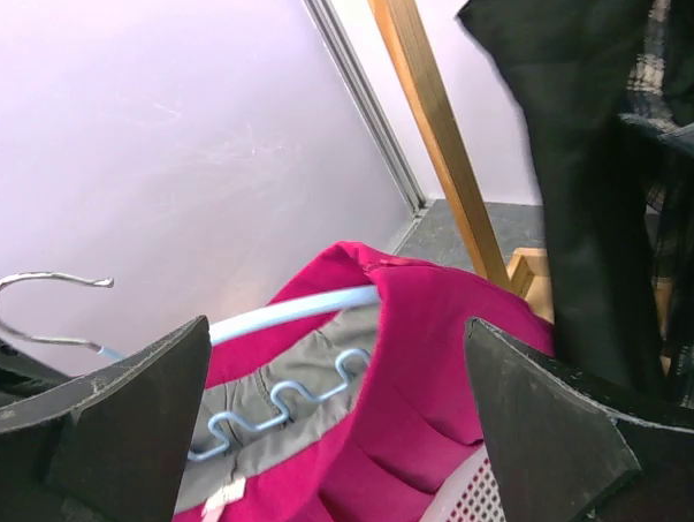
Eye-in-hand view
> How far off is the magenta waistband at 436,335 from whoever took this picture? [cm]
24.1 cm
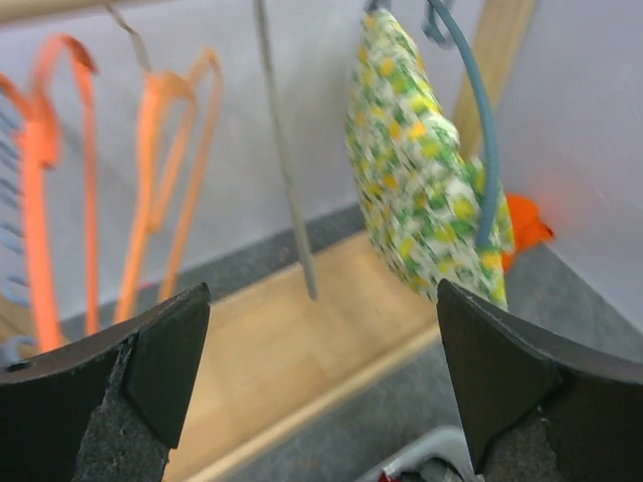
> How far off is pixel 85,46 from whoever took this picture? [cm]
43.3 cm
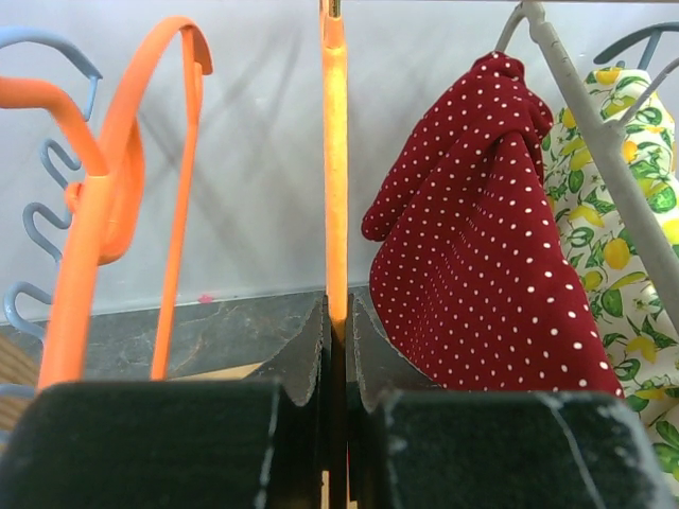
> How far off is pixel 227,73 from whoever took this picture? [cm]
37.6 cm
